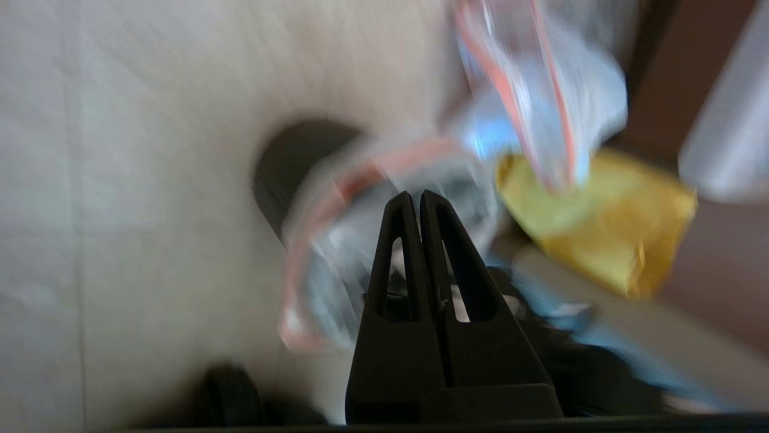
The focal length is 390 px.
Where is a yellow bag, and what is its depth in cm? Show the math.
Position in the image: (601, 240)
Opposite edges: (563, 262), (613, 150)
Span in the image = √((613 − 563)² + (262 − 150)²) = 123 px
Actual span ≈ 25.4 cm
Depth = focal length × actual span / span in the image = 390 × 25.4 / 123 = 80.5 cm
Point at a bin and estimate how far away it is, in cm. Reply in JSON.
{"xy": [288, 162], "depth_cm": 48.6}
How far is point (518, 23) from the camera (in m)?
0.616
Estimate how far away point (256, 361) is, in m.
0.731
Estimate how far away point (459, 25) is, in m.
0.626
